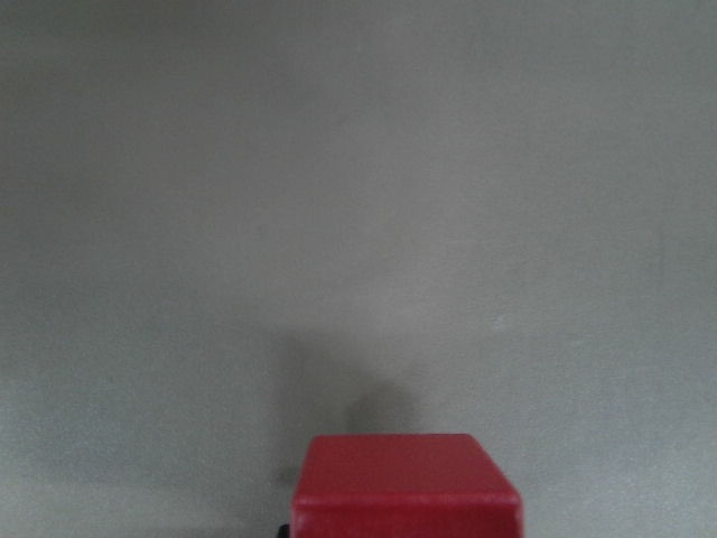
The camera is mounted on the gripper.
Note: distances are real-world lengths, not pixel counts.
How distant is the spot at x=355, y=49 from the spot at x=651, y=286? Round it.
approx. 0.13 m
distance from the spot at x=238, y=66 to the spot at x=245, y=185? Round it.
approx. 0.04 m
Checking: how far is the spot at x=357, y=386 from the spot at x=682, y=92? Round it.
approx. 0.15 m
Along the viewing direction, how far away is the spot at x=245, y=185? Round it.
approx. 0.17 m
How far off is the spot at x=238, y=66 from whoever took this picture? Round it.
approx. 0.17 m
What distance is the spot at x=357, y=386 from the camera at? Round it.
approx. 0.17 m
